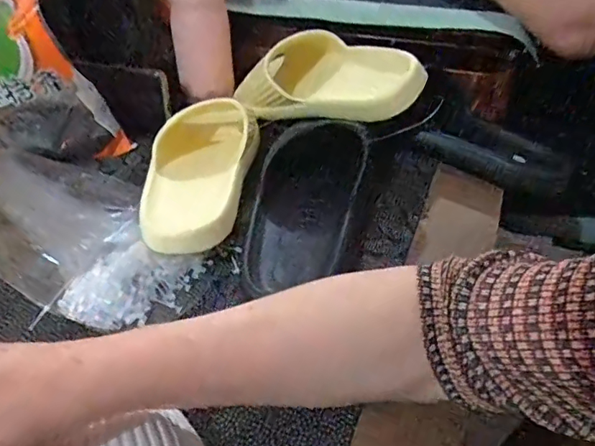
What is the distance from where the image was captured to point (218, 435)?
327 millimetres

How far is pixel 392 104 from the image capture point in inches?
18.46

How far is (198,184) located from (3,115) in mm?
214

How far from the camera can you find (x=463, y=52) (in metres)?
0.57

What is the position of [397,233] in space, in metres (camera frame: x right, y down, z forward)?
(0.088, 0.010, 0.458)

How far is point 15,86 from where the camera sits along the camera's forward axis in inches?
19.13

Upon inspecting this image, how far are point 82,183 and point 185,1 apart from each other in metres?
0.23

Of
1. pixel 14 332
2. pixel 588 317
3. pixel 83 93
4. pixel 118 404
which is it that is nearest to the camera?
pixel 588 317

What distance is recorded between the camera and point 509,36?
54.0cm

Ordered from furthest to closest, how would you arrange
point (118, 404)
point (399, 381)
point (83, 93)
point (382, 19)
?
1. point (382, 19)
2. point (83, 93)
3. point (399, 381)
4. point (118, 404)

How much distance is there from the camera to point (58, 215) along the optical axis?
1.594ft

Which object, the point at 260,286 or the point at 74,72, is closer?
the point at 260,286

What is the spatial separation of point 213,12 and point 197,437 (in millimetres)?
457

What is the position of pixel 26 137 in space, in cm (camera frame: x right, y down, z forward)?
(-27.9, -8.8, 53.5)

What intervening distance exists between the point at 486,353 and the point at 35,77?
45.1cm

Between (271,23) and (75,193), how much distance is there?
301mm

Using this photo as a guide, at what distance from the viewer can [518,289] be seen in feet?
0.89

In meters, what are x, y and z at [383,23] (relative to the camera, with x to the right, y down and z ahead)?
(0.097, -0.225, 0.582)

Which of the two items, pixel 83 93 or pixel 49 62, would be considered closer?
pixel 49 62

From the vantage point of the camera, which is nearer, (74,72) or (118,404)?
(118,404)

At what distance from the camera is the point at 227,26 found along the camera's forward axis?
60.9cm

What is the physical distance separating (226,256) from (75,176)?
8.10 inches

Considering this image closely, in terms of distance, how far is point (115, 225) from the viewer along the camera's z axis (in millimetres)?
463
